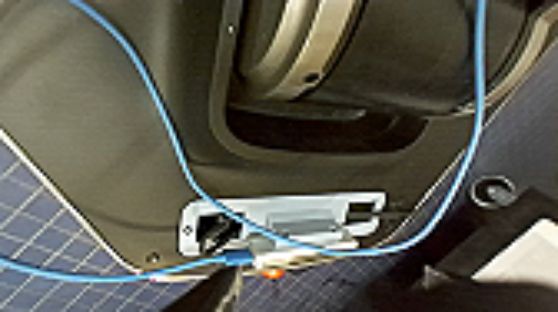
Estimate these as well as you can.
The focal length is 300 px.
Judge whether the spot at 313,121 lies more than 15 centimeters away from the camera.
Yes
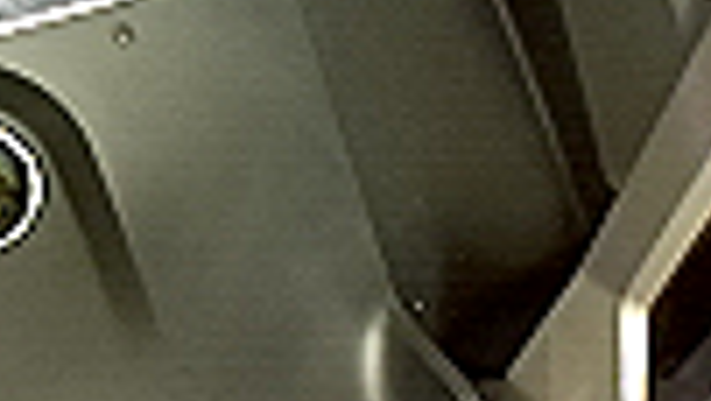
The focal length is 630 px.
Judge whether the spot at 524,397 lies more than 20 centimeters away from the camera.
Yes
